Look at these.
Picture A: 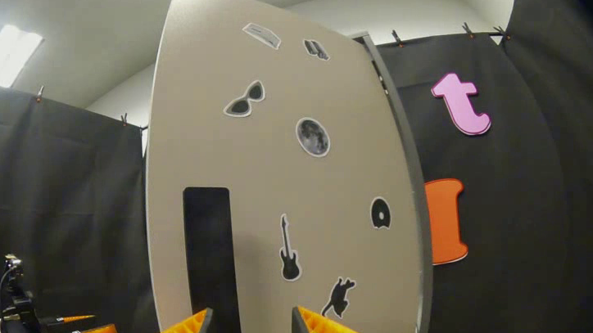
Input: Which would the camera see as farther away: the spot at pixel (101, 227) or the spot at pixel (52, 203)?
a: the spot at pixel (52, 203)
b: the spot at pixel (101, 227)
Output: b
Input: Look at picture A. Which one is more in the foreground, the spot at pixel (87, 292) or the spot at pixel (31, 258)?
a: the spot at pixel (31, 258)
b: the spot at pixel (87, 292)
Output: a
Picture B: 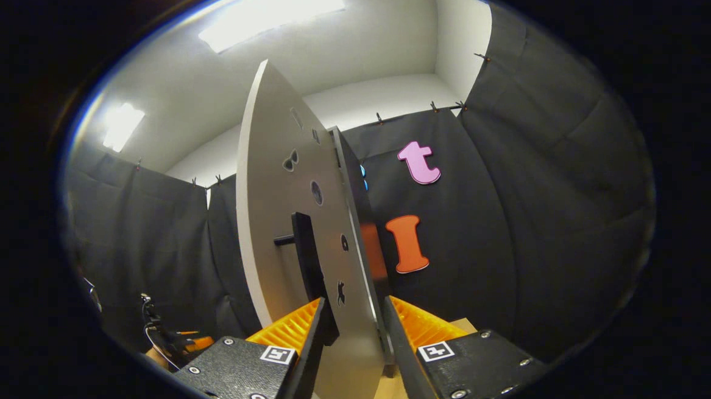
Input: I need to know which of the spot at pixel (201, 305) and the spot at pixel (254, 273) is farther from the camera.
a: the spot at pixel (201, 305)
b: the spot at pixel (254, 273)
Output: a
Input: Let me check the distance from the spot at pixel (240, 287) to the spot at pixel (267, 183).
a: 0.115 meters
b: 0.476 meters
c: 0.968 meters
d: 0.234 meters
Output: c
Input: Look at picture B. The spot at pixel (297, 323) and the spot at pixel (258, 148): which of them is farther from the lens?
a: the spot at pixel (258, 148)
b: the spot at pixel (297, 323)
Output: a
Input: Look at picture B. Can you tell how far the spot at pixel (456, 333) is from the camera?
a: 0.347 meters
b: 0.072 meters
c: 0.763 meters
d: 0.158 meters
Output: b
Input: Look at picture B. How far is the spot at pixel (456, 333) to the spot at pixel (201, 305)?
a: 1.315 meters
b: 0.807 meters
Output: a
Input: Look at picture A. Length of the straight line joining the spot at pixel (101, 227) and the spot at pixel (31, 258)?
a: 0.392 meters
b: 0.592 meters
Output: a
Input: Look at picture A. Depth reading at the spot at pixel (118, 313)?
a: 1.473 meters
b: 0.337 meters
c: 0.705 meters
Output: c
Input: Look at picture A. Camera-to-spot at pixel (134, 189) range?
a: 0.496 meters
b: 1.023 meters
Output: b
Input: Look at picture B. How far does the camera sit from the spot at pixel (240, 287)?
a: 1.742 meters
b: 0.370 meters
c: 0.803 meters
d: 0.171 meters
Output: c
